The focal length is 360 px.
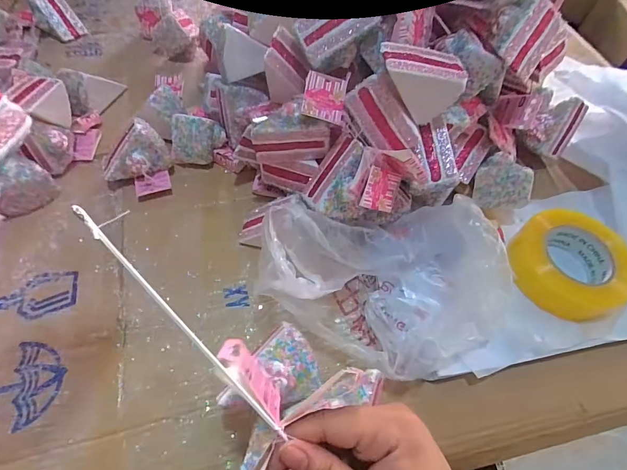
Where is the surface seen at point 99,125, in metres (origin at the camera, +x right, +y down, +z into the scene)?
(-0.327, -0.167, 0.556)

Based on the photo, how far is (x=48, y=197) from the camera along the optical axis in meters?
0.48

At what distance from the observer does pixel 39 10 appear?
649 millimetres

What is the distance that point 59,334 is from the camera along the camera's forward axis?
39.8 centimetres

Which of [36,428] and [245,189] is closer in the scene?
[36,428]

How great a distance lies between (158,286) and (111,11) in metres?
0.64

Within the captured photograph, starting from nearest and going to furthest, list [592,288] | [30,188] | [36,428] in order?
[36,428] < [592,288] < [30,188]

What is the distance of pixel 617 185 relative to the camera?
486 millimetres

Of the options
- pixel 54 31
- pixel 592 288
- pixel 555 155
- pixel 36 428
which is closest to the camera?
pixel 36 428

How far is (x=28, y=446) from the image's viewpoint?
13.61 inches

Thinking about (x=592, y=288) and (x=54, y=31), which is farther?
(x=54, y=31)

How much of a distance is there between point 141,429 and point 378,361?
0.787 feet

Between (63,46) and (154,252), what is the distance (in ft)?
1.64

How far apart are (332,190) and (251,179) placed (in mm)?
168

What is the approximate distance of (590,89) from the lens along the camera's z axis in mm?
533

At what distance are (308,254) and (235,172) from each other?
0.743 feet

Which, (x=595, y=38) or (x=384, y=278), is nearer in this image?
(x=384, y=278)

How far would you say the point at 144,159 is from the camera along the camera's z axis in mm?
479

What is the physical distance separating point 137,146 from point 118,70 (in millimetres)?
264

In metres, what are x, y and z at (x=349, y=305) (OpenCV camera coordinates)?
(0.041, 0.080, 0.415)

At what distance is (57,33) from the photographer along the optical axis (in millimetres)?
660

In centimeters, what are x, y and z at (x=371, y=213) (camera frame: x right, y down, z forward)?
(7.2, -2.7, 45.6)

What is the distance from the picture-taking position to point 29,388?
371 mm
